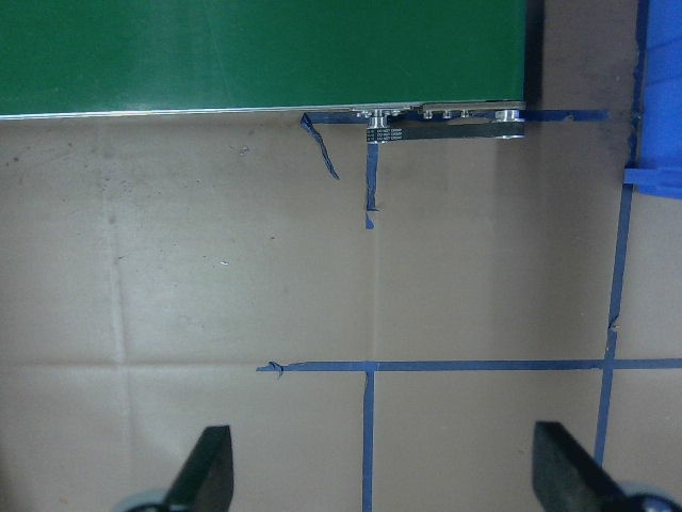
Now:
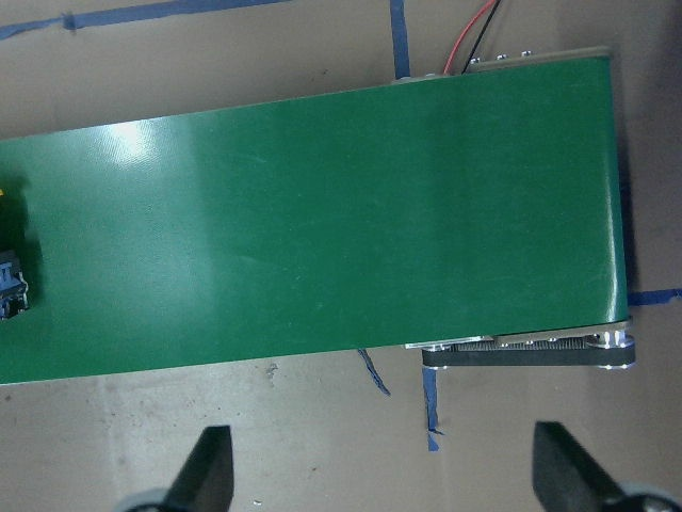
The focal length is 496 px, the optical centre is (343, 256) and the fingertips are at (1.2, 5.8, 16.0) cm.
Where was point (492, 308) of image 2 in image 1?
[422, 72]
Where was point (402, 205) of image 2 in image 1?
out of view
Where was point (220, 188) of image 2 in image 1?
out of view
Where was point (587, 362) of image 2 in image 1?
[490, 132]
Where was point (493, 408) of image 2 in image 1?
[420, 195]
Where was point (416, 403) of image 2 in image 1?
[359, 188]
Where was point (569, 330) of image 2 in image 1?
[478, 102]
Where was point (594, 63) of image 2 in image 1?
out of view
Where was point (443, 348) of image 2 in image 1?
[383, 119]
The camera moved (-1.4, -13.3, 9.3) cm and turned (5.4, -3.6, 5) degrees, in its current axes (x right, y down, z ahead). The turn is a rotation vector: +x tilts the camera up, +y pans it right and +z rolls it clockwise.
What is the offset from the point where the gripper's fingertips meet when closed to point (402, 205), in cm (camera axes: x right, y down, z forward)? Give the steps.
In image 1: out of view, so can't triangulate
Depth: about 28.8 cm
Right of the camera = (x - centre x) * depth / focal length = (402 - 343) * 28.8 / 496 = 3.4 cm
Down from the camera = (y - centre y) * depth / focal length = (205 - 256) * 28.8 / 496 = -3.0 cm
Offset = (right, down, depth) - fingertips = (3.4, -3.0, 28.8) - (1.2, 5.8, 16.0) = (2.2, -8.8, 12.8) cm
Would closing now pinch that exact spot? no
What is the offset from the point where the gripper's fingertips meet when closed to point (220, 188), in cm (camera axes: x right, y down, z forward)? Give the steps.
In image 1: out of view, so can't triangulate
Depth: about 29.3 cm
Right of the camera = (x - centre x) * depth / focal length = (220 - 343) * 29.3 / 496 = -7.3 cm
Down from the camera = (y - centre y) * depth / focal length = (188 - 256) * 29.3 / 496 = -4.0 cm
Offset = (right, down, depth) - fingertips = (-7.3, -4.0, 29.3) - (1.2, 5.8, 16.0) = (-8.5, -9.8, 13.3) cm
Would closing now pinch that exact spot? no
